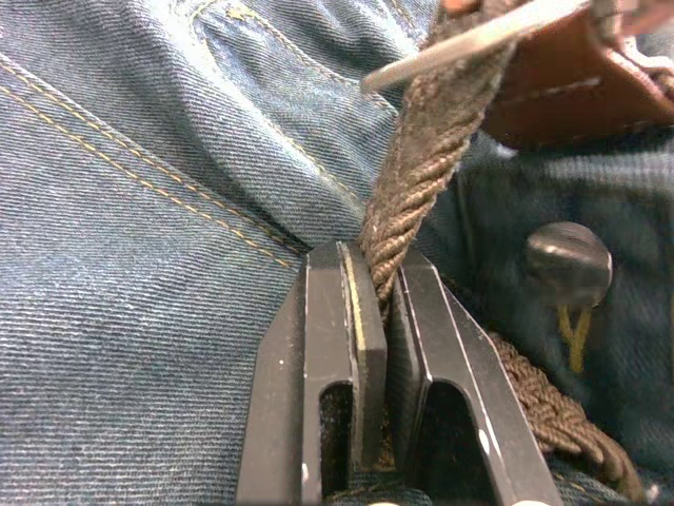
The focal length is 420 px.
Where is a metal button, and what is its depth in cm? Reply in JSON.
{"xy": [570, 264], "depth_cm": 8.1}
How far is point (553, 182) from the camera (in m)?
0.078
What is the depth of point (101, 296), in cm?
9.0
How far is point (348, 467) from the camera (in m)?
0.061
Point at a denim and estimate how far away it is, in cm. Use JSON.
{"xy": [191, 142], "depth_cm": 11.2}
